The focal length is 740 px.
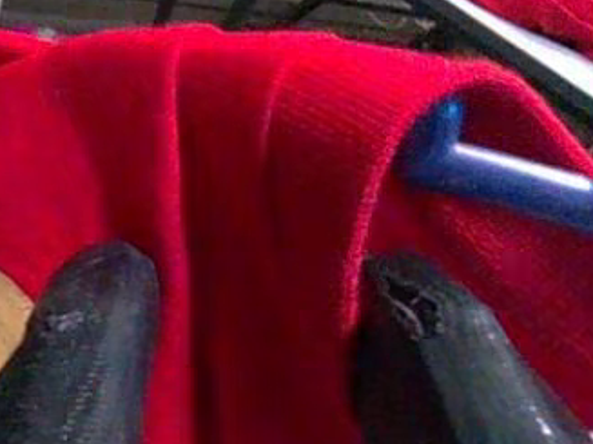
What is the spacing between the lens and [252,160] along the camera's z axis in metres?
0.093

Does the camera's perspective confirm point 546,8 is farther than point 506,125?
Yes

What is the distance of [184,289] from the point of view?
101 millimetres

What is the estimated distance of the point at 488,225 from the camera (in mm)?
97

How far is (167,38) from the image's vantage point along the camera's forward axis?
3.95 inches

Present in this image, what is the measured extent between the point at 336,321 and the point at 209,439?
0.030m

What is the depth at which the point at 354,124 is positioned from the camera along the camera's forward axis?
0.084m

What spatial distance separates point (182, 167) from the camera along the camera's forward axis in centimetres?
10.0

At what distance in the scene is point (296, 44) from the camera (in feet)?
0.317

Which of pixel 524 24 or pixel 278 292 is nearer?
pixel 278 292

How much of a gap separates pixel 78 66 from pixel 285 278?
4.4 centimetres

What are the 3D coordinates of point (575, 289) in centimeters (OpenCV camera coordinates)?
(3.4, 0.8, 9.8)

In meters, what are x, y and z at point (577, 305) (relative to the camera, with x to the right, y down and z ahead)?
(0.035, 0.011, 0.099)

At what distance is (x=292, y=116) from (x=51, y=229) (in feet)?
0.153

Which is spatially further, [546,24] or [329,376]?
[546,24]

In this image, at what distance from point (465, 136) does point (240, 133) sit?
0.094 feet

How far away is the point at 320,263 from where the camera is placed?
0.288ft

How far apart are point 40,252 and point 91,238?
1.2 centimetres

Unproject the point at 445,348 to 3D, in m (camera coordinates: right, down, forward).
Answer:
(0.014, 0.012, 0.074)

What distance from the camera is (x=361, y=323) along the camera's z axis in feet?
0.297

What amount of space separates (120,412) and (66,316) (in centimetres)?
1.4
